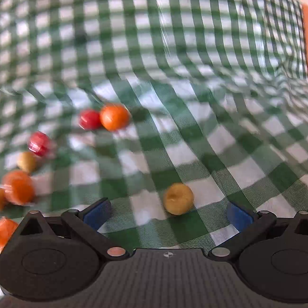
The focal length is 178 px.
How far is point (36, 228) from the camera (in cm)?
6.7
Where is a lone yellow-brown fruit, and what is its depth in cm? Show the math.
Pixel: (178, 198)
Opposite edges: (166, 211), (189, 188)
Apparent size = sqrt((189 - 166)^2 + (211 - 188)^2) = 33 px
True size: about 2.7 cm
Depth = focal length * true size / apparent size = 178 * 2.7 / 33 = 14.6 cm
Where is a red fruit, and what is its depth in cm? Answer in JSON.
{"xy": [89, 119], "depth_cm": 21.6}
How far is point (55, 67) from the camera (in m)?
0.295
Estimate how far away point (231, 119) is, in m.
0.219
